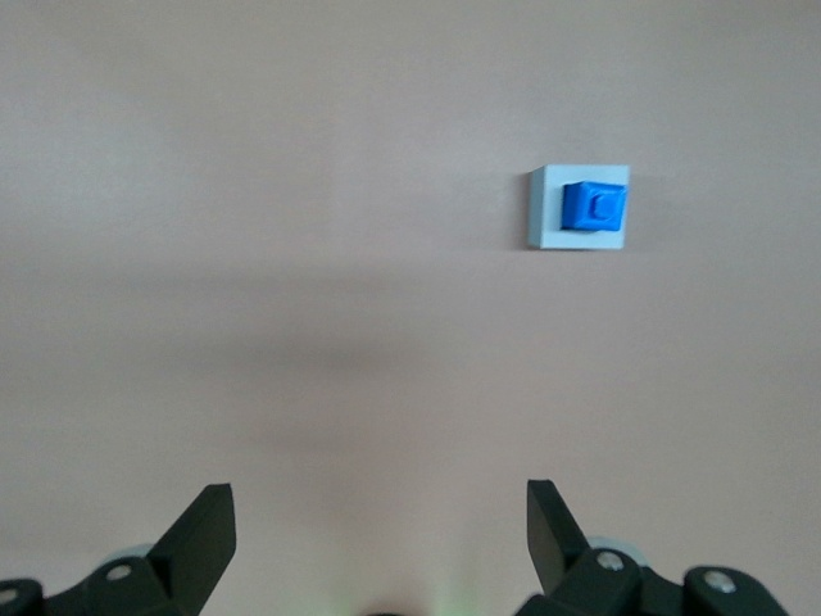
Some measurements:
On which side, left or right, of the fingers is the small bright-blue plastic block near (592, 204)?
right

Up or down in the image to point at the small bright-blue plastic block near (592, 204)?
up

